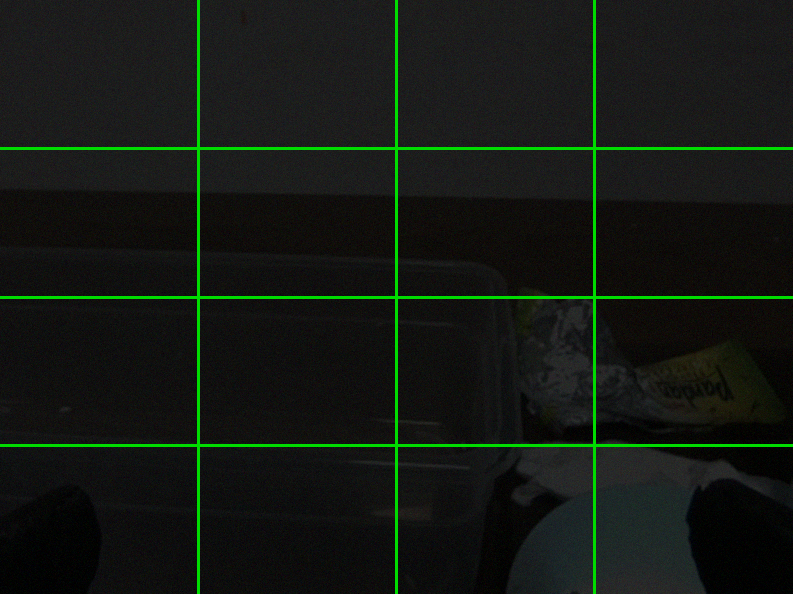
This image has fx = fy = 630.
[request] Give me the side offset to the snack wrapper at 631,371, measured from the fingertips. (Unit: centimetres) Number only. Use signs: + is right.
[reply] 13
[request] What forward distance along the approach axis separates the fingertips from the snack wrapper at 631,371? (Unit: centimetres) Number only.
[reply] 22
